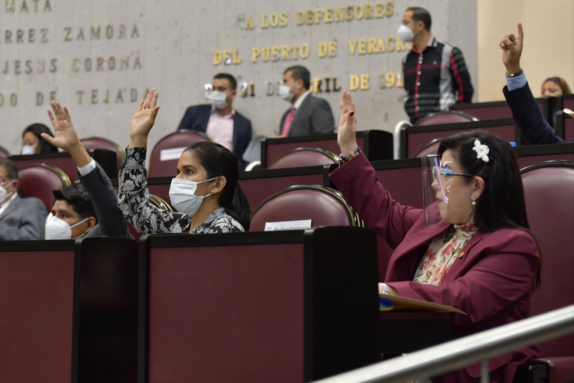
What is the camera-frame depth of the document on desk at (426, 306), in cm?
297.8
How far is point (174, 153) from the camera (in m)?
8.457
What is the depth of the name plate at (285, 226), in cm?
431.4
